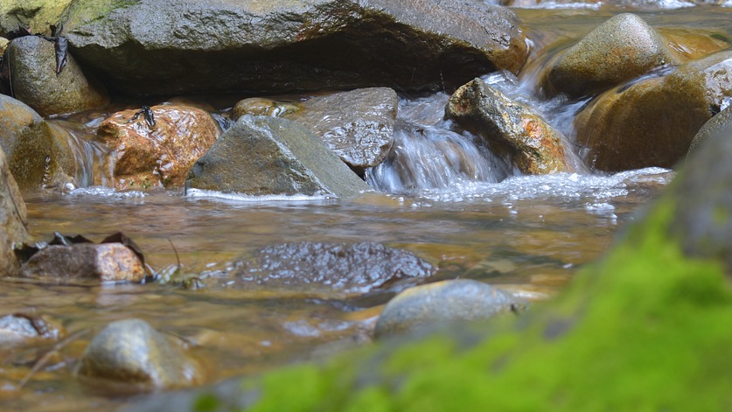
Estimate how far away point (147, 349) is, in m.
2.965
